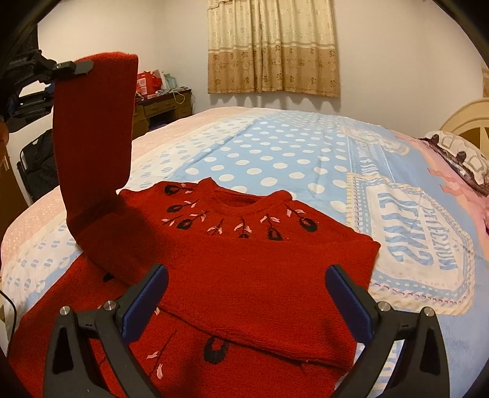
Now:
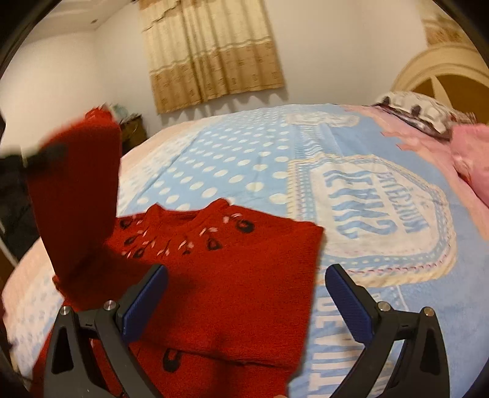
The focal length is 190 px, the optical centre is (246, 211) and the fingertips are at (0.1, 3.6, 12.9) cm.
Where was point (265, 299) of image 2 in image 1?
[325, 301]
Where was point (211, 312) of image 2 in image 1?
[267, 304]
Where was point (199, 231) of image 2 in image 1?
[259, 217]
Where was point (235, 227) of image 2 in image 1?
[298, 223]
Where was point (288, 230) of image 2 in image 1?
[348, 239]
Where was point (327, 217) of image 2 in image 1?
[380, 235]
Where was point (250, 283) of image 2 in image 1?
[310, 282]
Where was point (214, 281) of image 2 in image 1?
[273, 272]
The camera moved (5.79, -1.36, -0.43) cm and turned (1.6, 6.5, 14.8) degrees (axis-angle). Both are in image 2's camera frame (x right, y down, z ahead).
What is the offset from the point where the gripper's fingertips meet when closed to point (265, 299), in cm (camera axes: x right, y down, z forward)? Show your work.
In image 1: (325, 301)
Lens distortion: too large to triangulate
Estimated depth ~ 16.1 cm
Right of the camera ~ 1.8 cm
Down from the camera ~ 8.2 cm
From the fingertips = (right, down, depth) - fingertips = (1.8, 8.2, 16.1) - (0.1, 3.6, 12.9) = (1.7, 4.6, 3.2) cm
Between the fingers? no
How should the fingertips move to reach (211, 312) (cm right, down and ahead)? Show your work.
In image 1: (267, 304)
Lens distortion: too large to triangulate
Estimated depth ~ 16.0 cm
Right of the camera ~ -3.4 cm
Down from the camera ~ 9.6 cm
From the fingertips = (right, down, depth) - fingertips = (-3.4, 9.6, 16.0) - (0.1, 3.6, 12.9) = (-3.5, 6.0, 3.1) cm
Between the fingers? no
